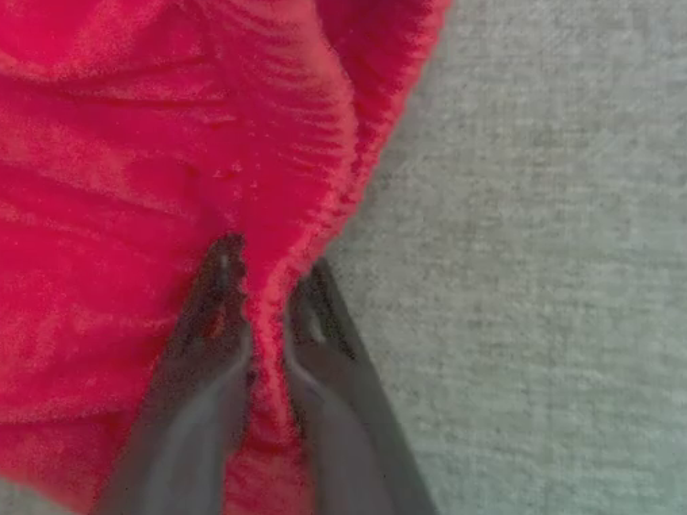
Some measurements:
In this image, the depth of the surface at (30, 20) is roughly 0.091 meters.
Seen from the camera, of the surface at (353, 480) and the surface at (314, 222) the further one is the surface at (314, 222).
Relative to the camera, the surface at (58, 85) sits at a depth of 0.091 meters.
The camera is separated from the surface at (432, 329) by 0.093 meters.
